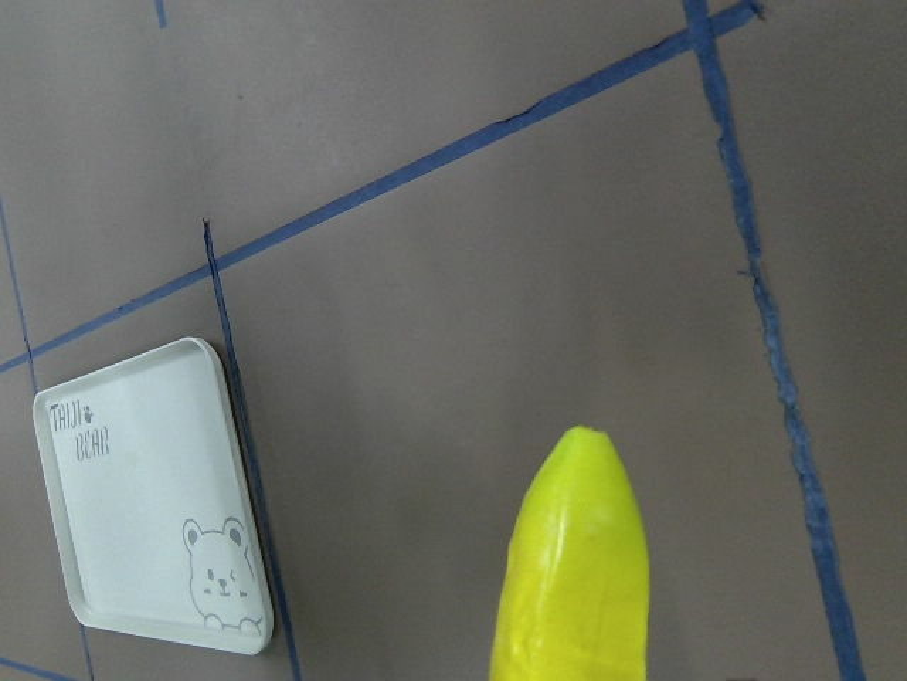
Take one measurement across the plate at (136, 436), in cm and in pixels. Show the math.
Physical size ≈ 27.2 cm
Edge pixels: (121, 363), (178, 642)
Size in pixels = √((178 − 121)² + (642 − 363)²) = 285 px
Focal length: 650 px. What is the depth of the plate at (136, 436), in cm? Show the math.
Distance = focal length × physical size / size in pixels = 650 × 27.2 / 285 = 62.0 cm
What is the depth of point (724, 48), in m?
0.292
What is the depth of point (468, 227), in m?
0.383
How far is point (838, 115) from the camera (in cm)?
26.9
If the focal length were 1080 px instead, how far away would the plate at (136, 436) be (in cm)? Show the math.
Distance = focal length × physical size / size in pixels = 1080 × 27.2 / 285 = 103.1 cm
